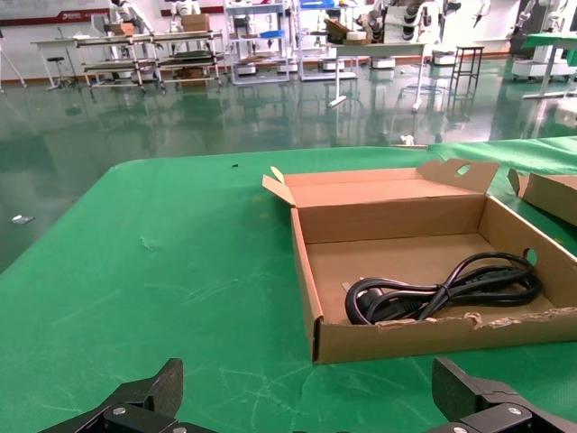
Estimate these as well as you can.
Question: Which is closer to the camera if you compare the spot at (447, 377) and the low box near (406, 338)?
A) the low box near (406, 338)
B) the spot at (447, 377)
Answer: B

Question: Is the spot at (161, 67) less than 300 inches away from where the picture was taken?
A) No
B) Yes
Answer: B

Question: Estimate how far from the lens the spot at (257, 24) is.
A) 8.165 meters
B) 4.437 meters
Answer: B

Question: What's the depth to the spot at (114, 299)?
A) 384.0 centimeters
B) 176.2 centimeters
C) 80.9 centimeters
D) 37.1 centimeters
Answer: D

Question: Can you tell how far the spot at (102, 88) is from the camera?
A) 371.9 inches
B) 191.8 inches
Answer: B

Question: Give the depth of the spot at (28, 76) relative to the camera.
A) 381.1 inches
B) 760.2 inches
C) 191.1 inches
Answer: C

